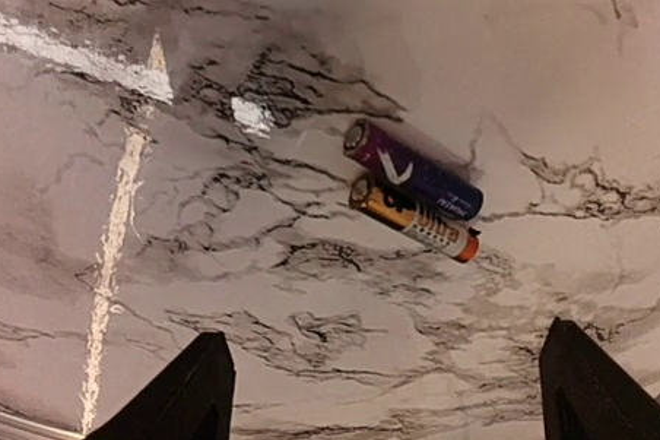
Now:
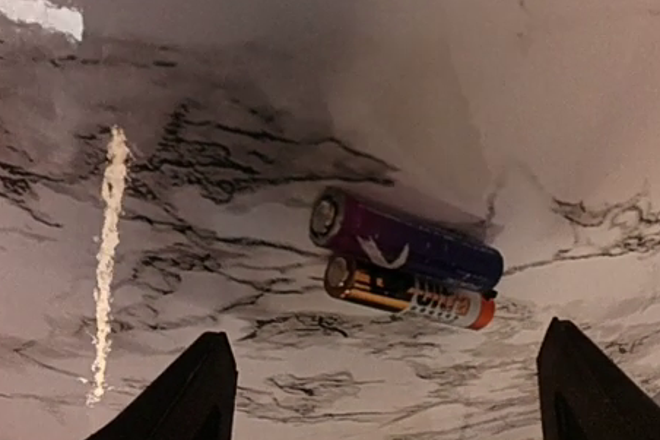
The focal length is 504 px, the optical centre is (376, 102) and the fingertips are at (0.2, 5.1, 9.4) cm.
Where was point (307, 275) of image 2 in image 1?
[335, 200]
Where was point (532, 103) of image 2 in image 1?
[499, 67]
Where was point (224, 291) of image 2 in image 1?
[270, 212]
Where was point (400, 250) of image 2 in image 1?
[407, 166]
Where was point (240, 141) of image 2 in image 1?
[302, 77]
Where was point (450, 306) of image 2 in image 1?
[443, 232]
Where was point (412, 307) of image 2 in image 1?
[414, 225]
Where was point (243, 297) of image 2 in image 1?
[283, 219]
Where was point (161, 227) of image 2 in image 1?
[234, 146]
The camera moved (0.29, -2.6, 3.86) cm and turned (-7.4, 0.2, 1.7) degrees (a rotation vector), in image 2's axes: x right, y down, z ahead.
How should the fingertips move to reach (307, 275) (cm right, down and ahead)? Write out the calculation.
Same point in image 1: (335, 200)
Lens distortion: small
With the camera's turn undone = (335, 200) rotated by (7.4, -0.2, -1.7) degrees = (336, 135)
Disparity in y = 135 − 275 = -140 px
Pixels from centre = 135 − 102 = 33 px
Depth = (focal length × move down − pixels from centre × move ahead) ÷ disparity = (504 × (-2.6) − 33 × 3.86) ÷ (-140) = (-1310.4 − 127.38) ÷ (-140) = -1437.78 ÷ (-140) = 10.3 cm
Right of the camera ≈ -1.5 cm
Down from the camera ≈ 3.7 cm
Offset = (right, down, depth) − fingertips = (-1.5, 3.7, 10.3) − (0.2, 5.1, 9.4) = (-1.7, -1.4, 0.9) cm
Between the fingers? maybe
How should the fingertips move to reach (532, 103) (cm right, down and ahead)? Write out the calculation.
Same point in image 1: (499, 67)
Lens distortion: small
With the camera's turn undone = (499, 67) rotated by (7.4, -0.2, -1.7) degrees = (497, -3)
Disparity in y = -3 − 103 = -106 px
Pixels from centre = -3 − 102 = -105 px
Depth = (focal length × move down − pixels from centre × move ahead) ÷ disparity = (504 × (-2.6) − (-105) × 3.86) ÷ (-106) = (-1310.4 − (-405.3)) ÷ (-106) = -905.1 ÷ (-106) = 8.5 cm
Right of the camera = (x − centre x) × depth ÷ focal length = (532 − 376) × 8.5 ÷ 504 = 2.6 cm
Down from the camera = (y − centre y) × depth ÷ focal length = (103 − 102) × 8.5 ÷ 504 = 0.0 cm
Offset = (right, down, depth) − fingertips = (2.6, 0.0, 8.5) − (0.2, 5.1, 9.4) = (2.4, -5.1, -0.9) cm
Between the fingers? no
